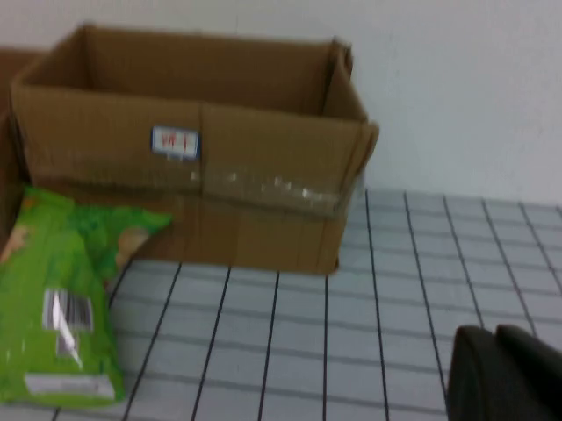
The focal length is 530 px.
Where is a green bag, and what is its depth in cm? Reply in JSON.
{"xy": [62, 298], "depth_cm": 37.4}
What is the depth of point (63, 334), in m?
0.37
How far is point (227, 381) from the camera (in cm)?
42.3
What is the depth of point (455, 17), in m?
0.54
